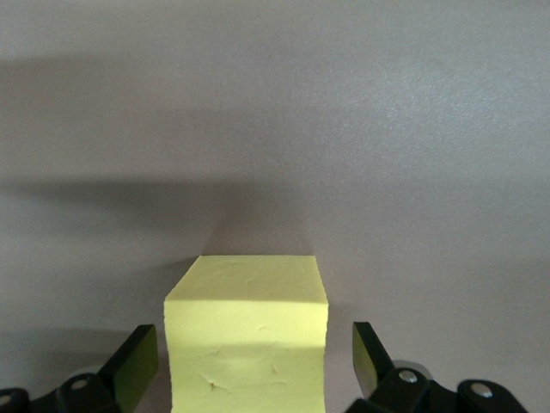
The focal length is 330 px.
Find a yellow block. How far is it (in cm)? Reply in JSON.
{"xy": [245, 316], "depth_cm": 12.0}
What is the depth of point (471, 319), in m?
0.183
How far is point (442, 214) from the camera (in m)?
0.175
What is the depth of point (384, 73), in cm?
16.5
